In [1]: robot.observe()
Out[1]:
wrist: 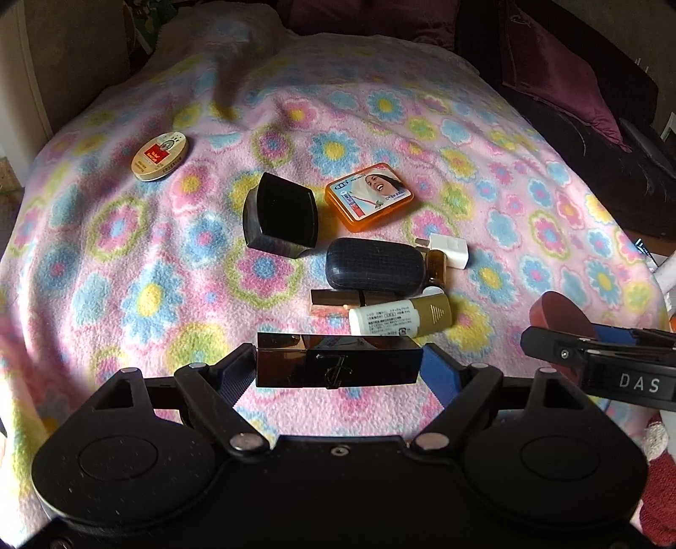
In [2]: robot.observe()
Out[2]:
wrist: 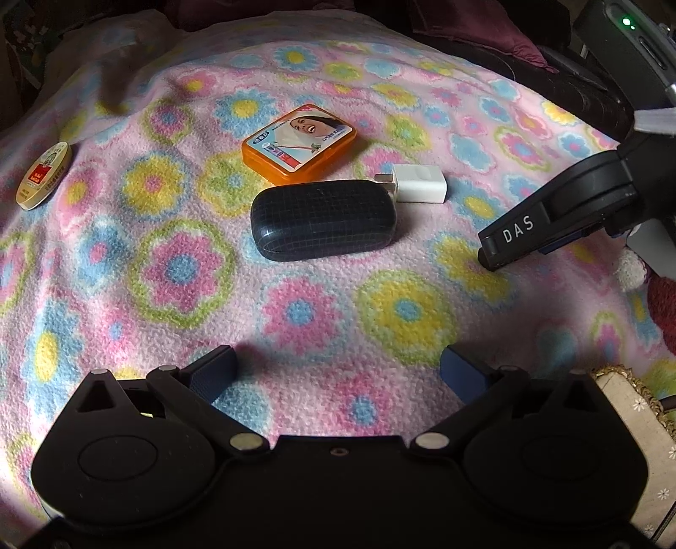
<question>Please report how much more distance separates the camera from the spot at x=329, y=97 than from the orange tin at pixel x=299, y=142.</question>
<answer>Approx. 2.3 inches</answer>
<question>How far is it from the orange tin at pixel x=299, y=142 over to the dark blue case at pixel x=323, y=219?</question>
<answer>Approx. 3.6 inches</answer>
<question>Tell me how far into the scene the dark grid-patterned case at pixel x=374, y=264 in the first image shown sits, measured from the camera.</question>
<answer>Approx. 10.0 inches</answer>
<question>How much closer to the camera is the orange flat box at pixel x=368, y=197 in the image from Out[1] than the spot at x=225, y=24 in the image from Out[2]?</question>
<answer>11.5 inches</answer>
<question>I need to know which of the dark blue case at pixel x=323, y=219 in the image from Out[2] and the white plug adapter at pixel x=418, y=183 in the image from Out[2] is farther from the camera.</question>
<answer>The white plug adapter</answer>
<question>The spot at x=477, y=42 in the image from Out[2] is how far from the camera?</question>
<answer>Approx. 31.7 inches</answer>
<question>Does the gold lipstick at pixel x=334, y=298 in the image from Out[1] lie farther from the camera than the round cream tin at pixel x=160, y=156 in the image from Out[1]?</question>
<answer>No</answer>
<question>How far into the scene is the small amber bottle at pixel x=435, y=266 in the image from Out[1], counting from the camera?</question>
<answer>Approx. 11.1 inches</answer>
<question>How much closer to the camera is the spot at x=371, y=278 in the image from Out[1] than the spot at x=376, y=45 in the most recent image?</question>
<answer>6.0 inches</answer>
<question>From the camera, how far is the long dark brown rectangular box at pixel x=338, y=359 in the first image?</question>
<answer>Approx. 5.1 inches</answer>
